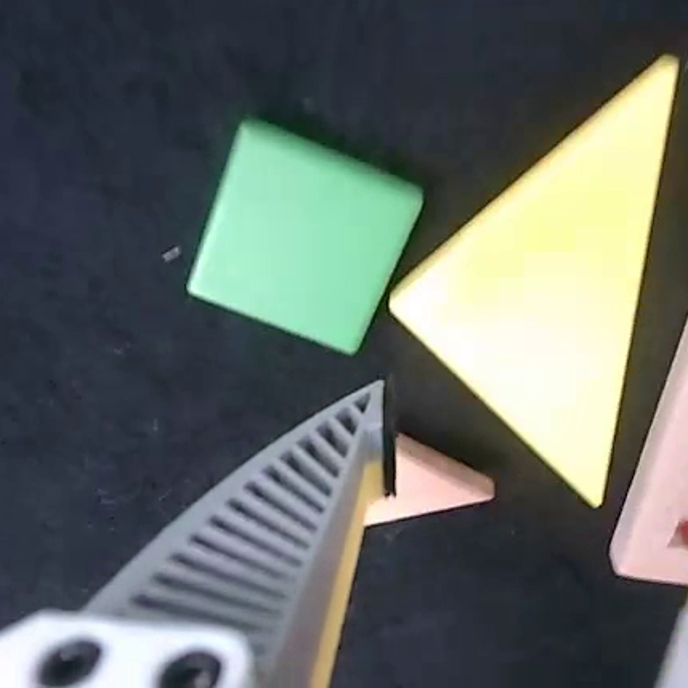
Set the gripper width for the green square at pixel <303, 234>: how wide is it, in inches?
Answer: 1.4 in
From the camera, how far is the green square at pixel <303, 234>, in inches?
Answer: 5.3 in
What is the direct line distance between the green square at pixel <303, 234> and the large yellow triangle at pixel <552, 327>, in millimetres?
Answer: 53 mm
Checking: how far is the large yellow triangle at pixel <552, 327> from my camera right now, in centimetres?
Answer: 14.9 cm
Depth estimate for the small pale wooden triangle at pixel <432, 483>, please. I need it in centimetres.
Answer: 16.3 cm
